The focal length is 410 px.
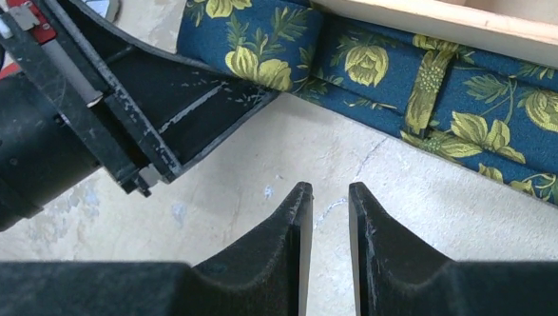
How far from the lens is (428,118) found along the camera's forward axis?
190mm

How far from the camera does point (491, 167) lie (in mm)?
181

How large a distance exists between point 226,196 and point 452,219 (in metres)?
0.15

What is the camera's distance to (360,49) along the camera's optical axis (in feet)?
0.70

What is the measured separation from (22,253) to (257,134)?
0.32 meters

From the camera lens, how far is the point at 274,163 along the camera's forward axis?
26.6 centimetres

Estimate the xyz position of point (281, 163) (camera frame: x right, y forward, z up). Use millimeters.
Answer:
(3, 263, -3)

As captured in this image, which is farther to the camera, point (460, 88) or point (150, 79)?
point (150, 79)

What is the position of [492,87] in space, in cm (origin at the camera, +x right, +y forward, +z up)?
(9.8, 17.8, 3.3)

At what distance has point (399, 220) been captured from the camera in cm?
21.8

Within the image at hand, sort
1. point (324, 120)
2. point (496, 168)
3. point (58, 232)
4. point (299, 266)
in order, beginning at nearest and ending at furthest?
point (299, 266) < point (496, 168) < point (324, 120) < point (58, 232)

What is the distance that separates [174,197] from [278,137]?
0.342ft

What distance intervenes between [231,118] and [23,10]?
10.1 cm

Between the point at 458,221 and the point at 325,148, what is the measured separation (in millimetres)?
86

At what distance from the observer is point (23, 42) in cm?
17.6

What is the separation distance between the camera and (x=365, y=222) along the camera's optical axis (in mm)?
102

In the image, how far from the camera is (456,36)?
171mm

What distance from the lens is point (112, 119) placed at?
0.656 feet

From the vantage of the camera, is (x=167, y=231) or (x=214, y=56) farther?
(x=167, y=231)

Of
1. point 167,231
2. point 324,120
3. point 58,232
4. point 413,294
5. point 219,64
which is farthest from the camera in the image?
point 58,232

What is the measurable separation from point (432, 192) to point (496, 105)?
56 millimetres

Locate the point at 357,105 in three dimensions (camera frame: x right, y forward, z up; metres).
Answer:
(0.043, 0.221, 0.029)
